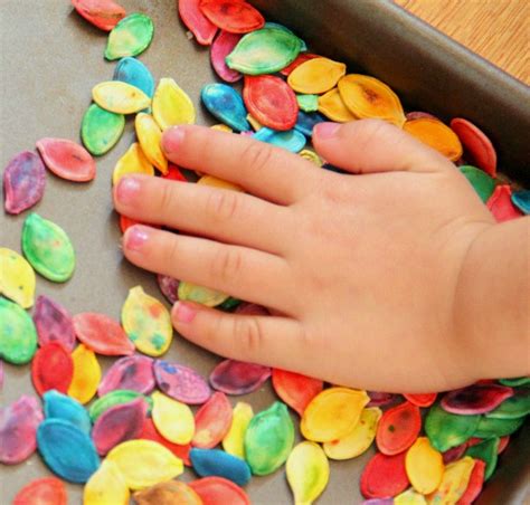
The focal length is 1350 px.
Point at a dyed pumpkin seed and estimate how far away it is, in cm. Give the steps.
Position in the image: (144, 463)
Edges: (107, 456), (182, 470)
Size in the image = sqrt((182 - 107)**2 + (470 - 456)**2) = 76 px
Physical size ~ 2.1 cm
Distance from the camera = focal length * physical size / size in the image = 1350 * 2.1 / 76 = 37.3 cm
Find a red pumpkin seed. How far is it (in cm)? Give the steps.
Position in the image: (398, 428)
Edges: (382, 453), (414, 406)
Size in the image = sqrt((414 - 382)**2 + (453 - 406)**2) = 57 px
Physical size ~ 1.7 cm
Distance from the camera = focal length * physical size / size in the image = 1350 * 1.7 / 57 = 40.3 cm
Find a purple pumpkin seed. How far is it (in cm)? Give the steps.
Position in the image: (475, 399)
Edges: (441, 405), (512, 392)
Size in the image = sqrt((512 - 441)**2 + (405 - 392)**2) = 72 px
Physical size ~ 2.2 cm
Distance from the camera = focal length * physical size / size in the image = 1350 * 2.2 / 72 = 41.3 cm
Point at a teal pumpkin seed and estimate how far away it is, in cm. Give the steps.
Position in the image: (268, 439)
Edges: (258, 474), (280, 402)
Size in the image = sqrt((280 - 258)**2 + (474 - 402)**2) = 75 px
Physical size ~ 2.1 cm
Distance from the camera = focal length * physical size / size in the image = 1350 * 2.1 / 75 = 37.8 cm
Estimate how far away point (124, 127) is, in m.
0.414
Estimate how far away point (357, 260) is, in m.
0.397
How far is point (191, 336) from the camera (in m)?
0.392
